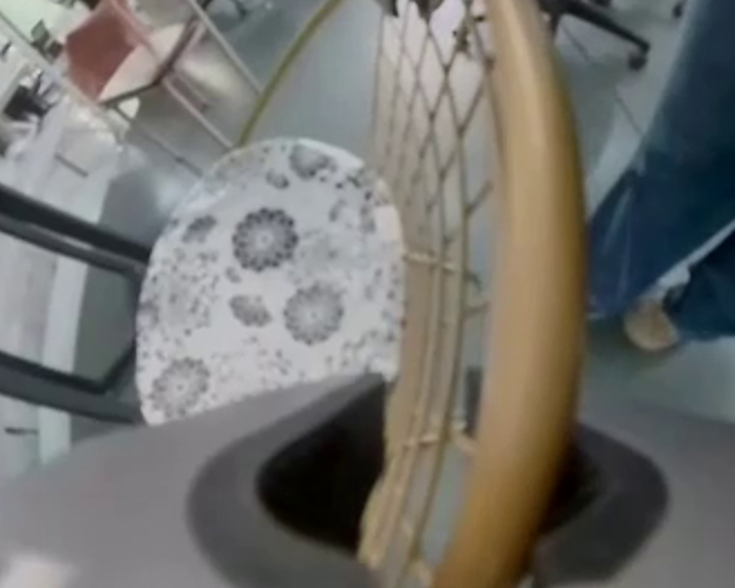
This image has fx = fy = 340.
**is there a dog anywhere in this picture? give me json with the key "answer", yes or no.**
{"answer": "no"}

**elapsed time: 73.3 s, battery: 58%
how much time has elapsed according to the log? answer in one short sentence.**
the elapsed time is 73.3 s.

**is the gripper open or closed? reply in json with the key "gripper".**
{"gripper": "open"}

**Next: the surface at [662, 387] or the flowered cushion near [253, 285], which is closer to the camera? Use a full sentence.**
Depth-wise, of the surface at [662, 387] and the flowered cushion near [253, 285], the nearer is the flowered cushion near [253, 285].

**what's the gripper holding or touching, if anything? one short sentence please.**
it has a curved tan rim with woven netting between its jaws.

